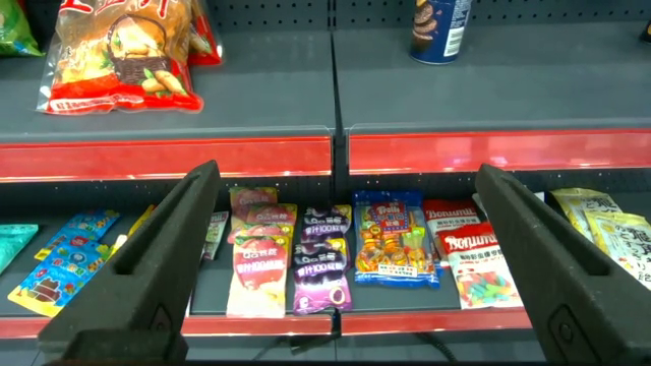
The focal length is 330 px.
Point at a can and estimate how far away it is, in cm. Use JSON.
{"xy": [441, 14], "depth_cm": 40.0}
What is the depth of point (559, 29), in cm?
51.9
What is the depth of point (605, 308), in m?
0.073
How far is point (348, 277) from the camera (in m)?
0.669
